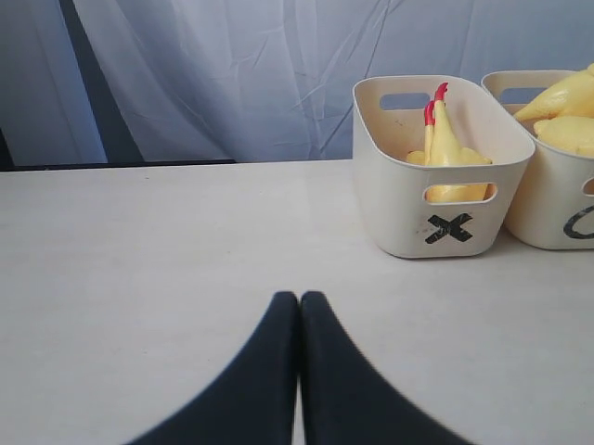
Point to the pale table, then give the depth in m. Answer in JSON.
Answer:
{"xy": [140, 259], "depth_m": 0.567}

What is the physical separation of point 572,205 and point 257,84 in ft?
1.784

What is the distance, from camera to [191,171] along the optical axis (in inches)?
28.65

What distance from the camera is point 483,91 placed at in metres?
0.624

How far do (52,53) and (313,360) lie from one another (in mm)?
1081

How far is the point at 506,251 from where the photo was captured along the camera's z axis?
1.902 ft

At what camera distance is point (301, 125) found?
0.887 m

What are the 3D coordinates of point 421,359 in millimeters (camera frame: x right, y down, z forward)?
(124, 155, 454)

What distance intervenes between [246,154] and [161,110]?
20.1cm

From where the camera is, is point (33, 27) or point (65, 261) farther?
point (33, 27)

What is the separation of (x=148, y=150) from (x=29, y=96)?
286mm

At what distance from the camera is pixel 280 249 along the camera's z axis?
0.580m

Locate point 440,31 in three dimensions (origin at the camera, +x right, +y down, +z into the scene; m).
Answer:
(0.243, -0.287, 0.772)

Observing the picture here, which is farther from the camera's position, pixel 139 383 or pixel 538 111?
pixel 538 111

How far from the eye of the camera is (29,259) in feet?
1.860

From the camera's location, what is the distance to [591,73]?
587 millimetres

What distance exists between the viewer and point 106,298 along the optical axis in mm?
515

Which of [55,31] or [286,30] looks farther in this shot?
[55,31]
